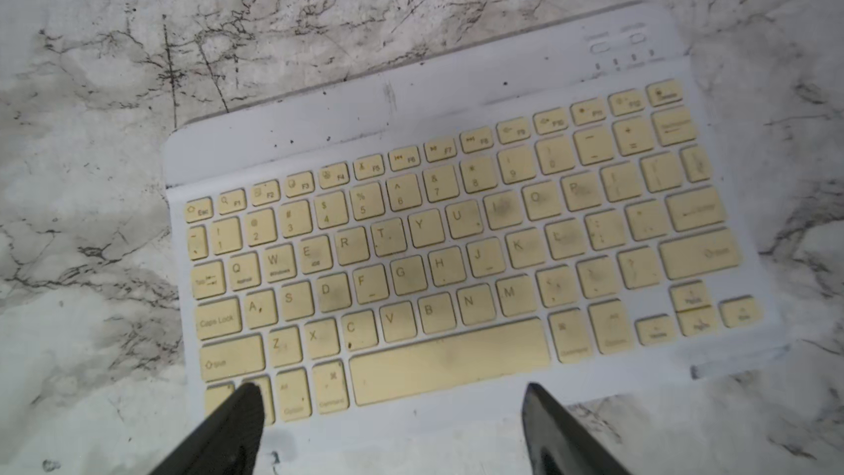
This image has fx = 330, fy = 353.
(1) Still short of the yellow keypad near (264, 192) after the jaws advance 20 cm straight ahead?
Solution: nope
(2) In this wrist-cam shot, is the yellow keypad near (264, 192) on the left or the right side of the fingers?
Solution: left
